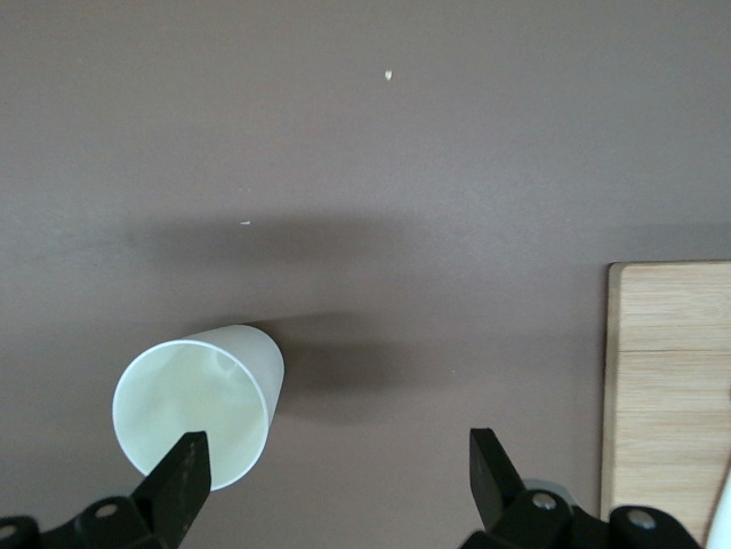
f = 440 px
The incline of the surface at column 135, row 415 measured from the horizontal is 79 deg.
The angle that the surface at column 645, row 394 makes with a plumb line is 90 deg.
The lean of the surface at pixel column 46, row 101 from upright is 90 deg.
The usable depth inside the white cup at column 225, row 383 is 0.077 m.
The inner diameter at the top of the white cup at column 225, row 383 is 0.072 m.
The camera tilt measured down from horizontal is 83 deg.
